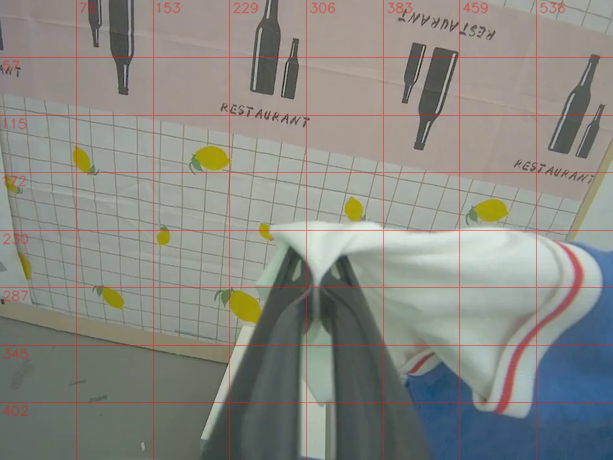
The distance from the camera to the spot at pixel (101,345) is 812 millimetres.
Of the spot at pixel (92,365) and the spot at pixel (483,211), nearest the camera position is the spot at pixel (483,211).
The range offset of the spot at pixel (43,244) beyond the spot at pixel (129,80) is 147 millimetres.
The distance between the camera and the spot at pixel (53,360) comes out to 751 millimetres.
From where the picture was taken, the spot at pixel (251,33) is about 530 millimetres away.
